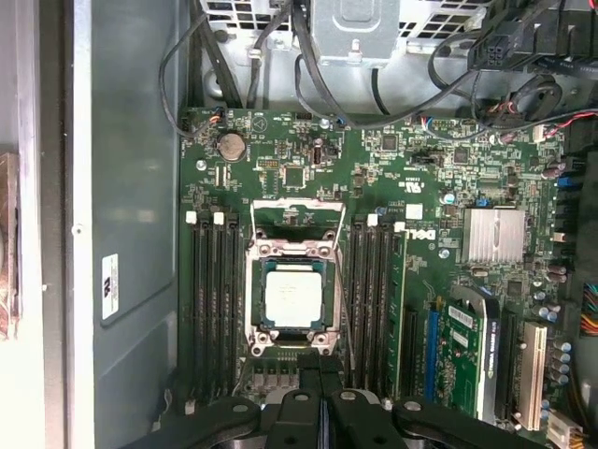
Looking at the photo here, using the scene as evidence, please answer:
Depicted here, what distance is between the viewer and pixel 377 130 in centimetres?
29.7

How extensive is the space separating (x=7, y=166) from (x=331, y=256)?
0.28 metres

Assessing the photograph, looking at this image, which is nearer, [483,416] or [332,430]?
[332,430]

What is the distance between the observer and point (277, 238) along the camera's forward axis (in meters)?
0.30

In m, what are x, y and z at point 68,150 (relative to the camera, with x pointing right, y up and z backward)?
(-0.089, 0.031, -0.142)

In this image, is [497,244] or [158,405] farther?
[497,244]

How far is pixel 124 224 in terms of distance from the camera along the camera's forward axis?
0.20 metres

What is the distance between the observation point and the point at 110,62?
17.5 centimetres

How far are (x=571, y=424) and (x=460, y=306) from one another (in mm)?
151

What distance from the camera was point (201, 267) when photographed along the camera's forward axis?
298mm

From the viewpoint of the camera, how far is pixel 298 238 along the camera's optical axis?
300mm

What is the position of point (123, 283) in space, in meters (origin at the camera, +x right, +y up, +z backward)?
(-0.096, -0.030, -0.202)

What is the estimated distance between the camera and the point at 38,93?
0.458ft

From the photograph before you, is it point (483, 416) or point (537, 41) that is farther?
point (483, 416)

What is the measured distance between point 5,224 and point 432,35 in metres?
0.39

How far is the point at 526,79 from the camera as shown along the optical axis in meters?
0.30

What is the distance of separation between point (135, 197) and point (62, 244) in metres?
0.07
